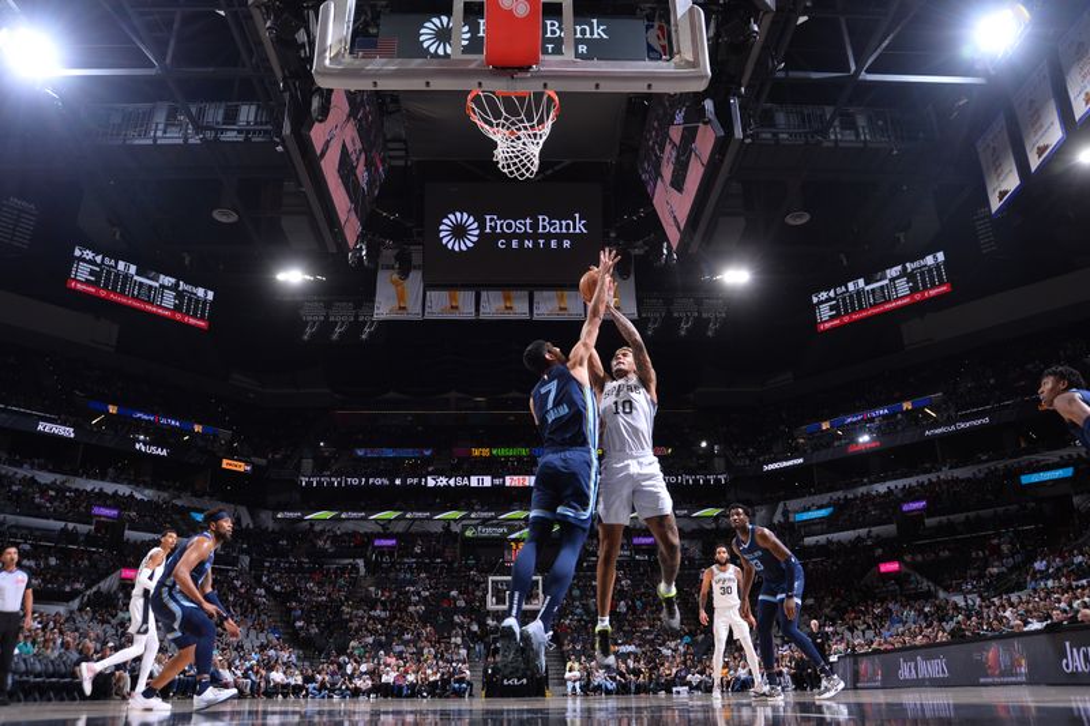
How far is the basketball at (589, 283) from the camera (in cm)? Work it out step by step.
Edges: (595, 267), (585, 303)
True size ~ 30.9 cm
Size in pixels = sqrt((595 - 585)**2 + (303 - 267)**2) = 37 px
Focal length ~ 750 px
Distance = focal length * true size / size in pixels = 750 * 30.9 / 37 = 626.4 cm
